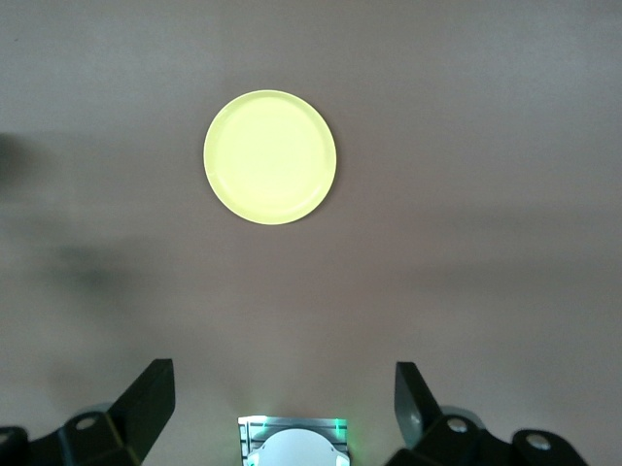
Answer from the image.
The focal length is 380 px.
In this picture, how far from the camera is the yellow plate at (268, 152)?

Roughly 53 cm.

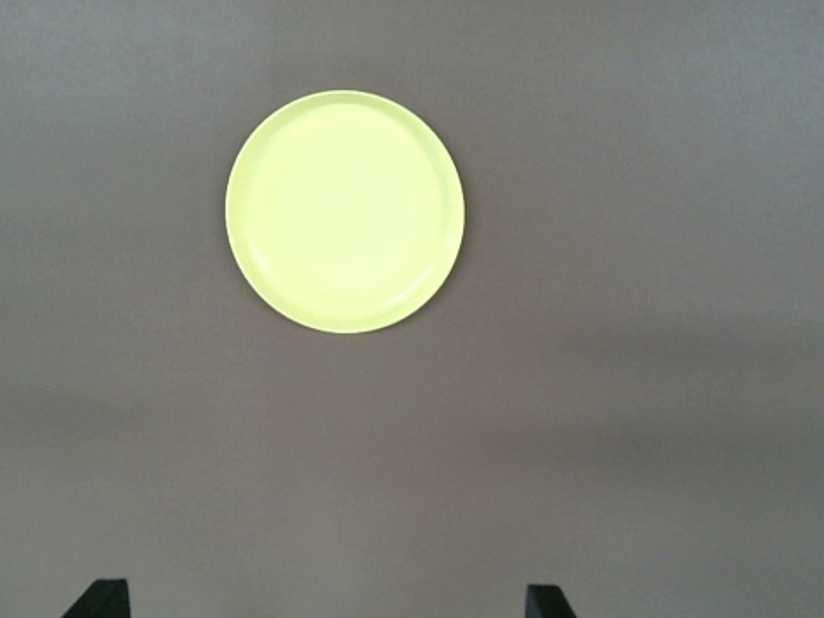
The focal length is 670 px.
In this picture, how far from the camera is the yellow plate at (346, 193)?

Roughly 53 cm.

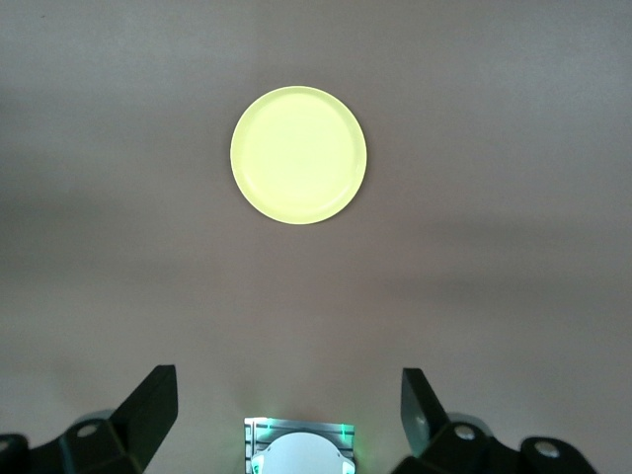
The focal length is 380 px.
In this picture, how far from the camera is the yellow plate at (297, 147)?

Roughly 53 cm.

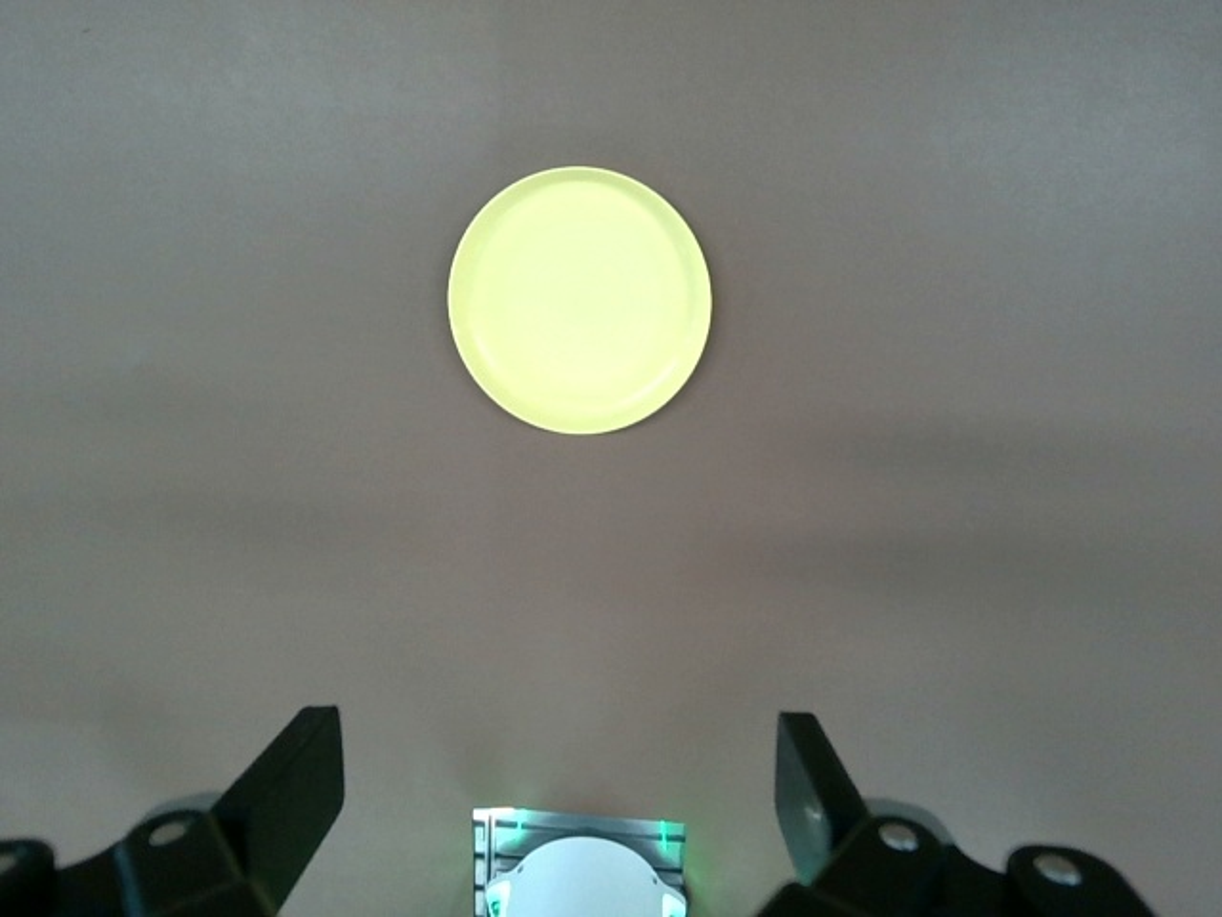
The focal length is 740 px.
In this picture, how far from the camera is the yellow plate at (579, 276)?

Roughly 53 cm.

